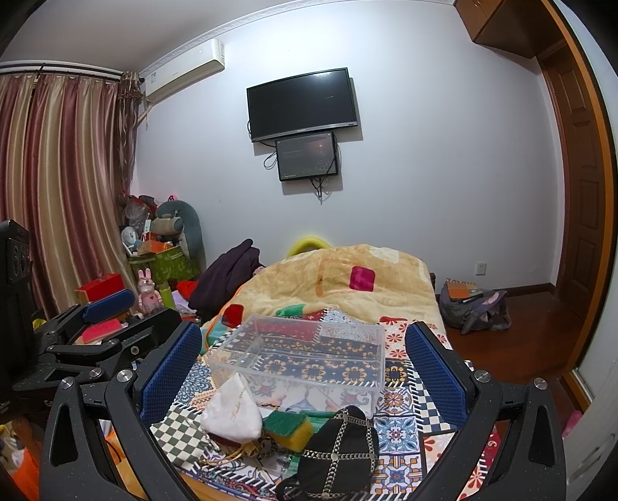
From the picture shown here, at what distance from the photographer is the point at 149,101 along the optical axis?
5.285ft

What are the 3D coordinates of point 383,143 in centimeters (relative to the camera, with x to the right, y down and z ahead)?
(48.4, -69.6, 141.6)

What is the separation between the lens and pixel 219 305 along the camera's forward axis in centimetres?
91.3

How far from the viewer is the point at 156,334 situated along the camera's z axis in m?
0.111

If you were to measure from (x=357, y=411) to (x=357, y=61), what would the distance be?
72.86 inches

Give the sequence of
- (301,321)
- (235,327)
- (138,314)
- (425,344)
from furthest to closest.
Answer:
(138,314), (235,327), (301,321), (425,344)

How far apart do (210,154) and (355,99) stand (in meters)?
1.147

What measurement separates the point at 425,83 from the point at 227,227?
71.64 inches

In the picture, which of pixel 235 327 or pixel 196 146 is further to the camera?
pixel 196 146

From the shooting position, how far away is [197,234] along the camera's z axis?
5.870 feet

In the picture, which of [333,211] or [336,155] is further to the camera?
[333,211]

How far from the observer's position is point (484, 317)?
1.119 metres

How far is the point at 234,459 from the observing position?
196 mm

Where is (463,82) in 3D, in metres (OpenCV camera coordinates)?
(1.104, -1.201, 1.138)

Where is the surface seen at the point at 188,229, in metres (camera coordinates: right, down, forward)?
(-0.939, -0.169, 1.728)

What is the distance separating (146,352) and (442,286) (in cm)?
182.2

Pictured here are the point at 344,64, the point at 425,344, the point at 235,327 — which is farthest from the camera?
the point at 344,64

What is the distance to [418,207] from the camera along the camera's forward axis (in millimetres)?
1475

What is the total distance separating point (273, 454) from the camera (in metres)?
0.223

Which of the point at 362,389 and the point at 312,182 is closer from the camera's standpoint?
the point at 362,389

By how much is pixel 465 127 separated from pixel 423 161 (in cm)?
43.0

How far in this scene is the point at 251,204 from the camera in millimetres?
1723

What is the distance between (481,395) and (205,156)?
2017 mm
